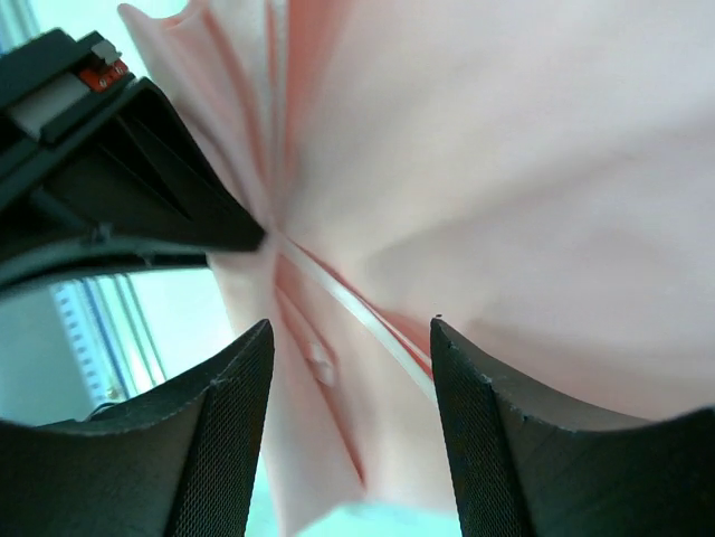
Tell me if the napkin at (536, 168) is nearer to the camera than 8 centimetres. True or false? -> false
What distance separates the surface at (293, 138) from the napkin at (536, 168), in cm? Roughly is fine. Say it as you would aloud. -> ten centimetres
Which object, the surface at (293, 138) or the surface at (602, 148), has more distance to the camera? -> the surface at (293, 138)
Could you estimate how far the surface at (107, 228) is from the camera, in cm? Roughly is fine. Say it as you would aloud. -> fourteen centimetres
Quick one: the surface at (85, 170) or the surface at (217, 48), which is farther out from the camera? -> the surface at (217, 48)
